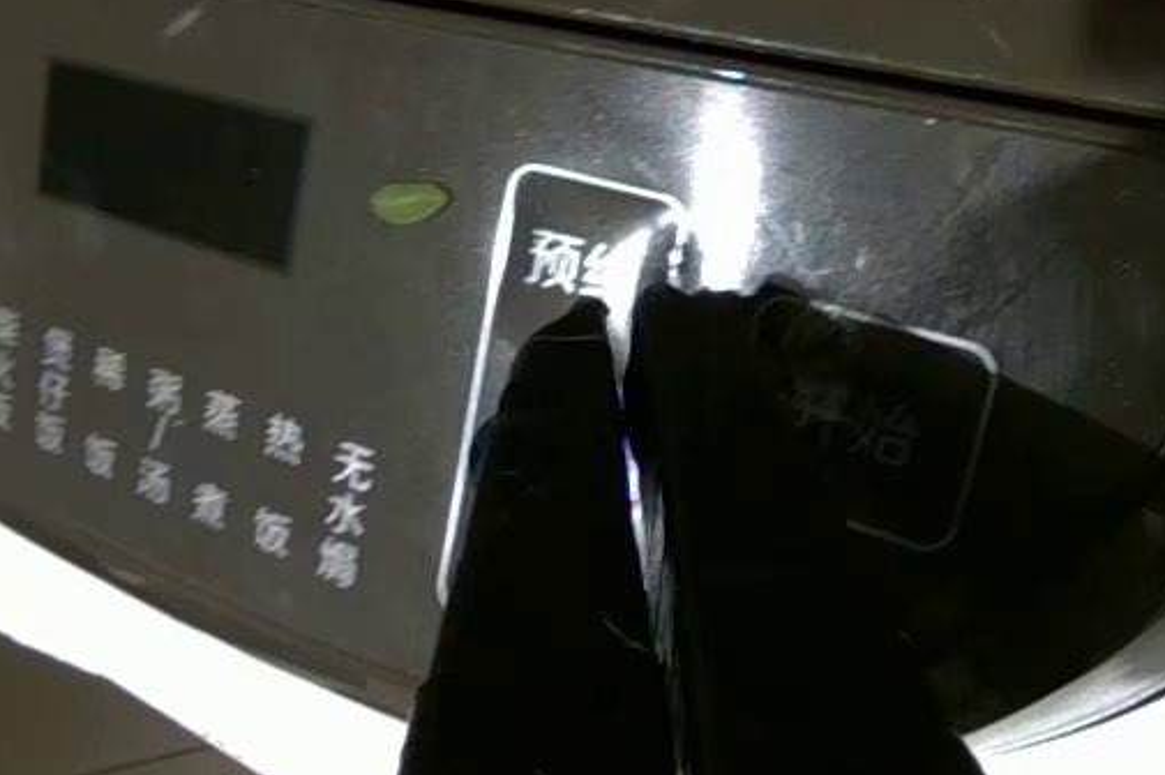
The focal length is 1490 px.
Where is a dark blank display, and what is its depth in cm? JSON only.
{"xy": [171, 157], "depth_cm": 16.3}
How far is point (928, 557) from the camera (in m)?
0.123
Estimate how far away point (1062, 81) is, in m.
0.111
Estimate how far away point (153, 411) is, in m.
0.170
